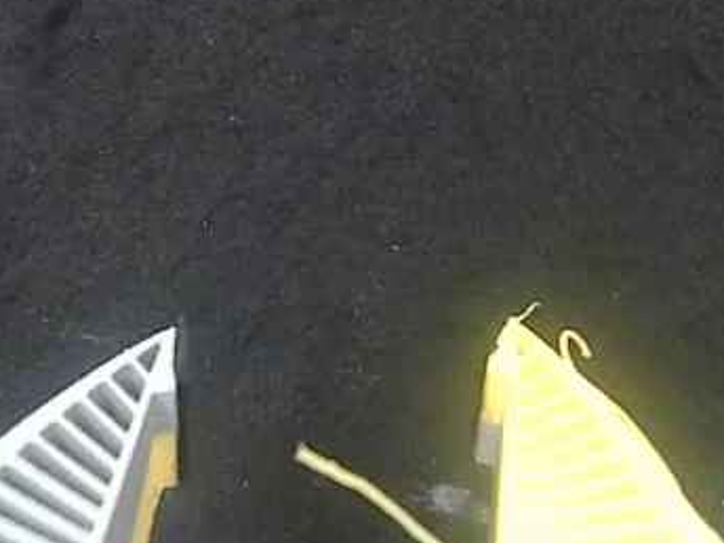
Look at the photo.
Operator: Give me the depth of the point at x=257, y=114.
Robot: Close to 7.8 in.
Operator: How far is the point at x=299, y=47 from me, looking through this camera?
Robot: 8.1 in from the camera.
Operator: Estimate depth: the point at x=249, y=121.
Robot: The depth is 7.8 in.
